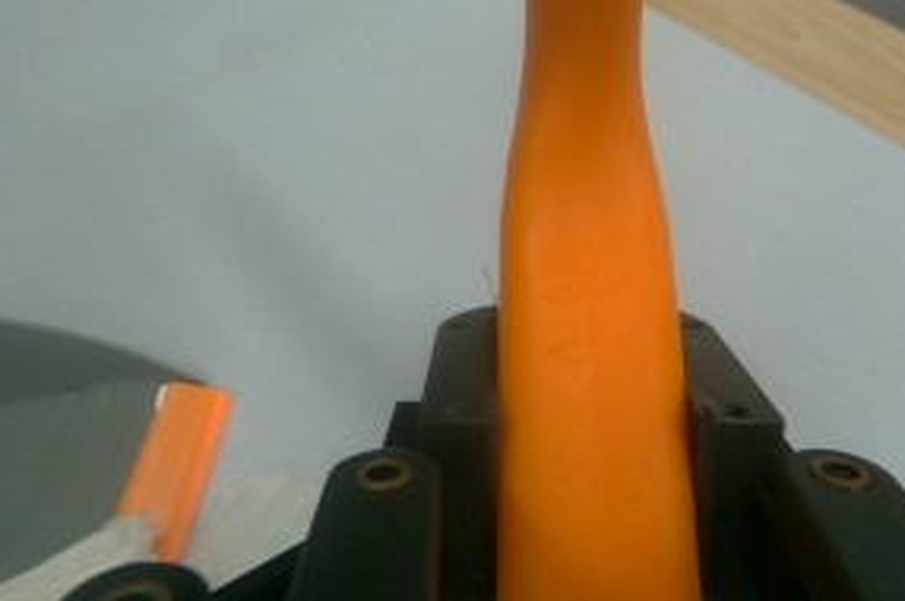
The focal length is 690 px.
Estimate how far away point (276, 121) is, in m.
0.25
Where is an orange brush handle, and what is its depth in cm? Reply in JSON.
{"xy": [599, 577], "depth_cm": 7.2}
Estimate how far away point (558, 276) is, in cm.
8.6
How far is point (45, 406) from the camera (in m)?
0.19
